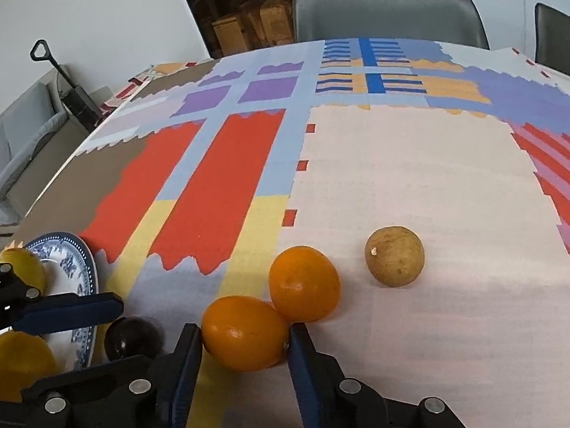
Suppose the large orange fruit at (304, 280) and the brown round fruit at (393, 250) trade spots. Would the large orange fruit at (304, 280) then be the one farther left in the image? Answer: no
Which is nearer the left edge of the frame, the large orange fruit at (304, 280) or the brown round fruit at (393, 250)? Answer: the large orange fruit
